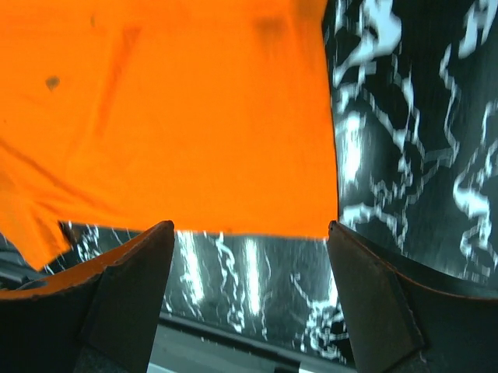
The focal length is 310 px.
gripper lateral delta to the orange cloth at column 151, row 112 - Left by 0.09 metres.
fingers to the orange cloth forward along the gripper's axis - 0.15 metres.
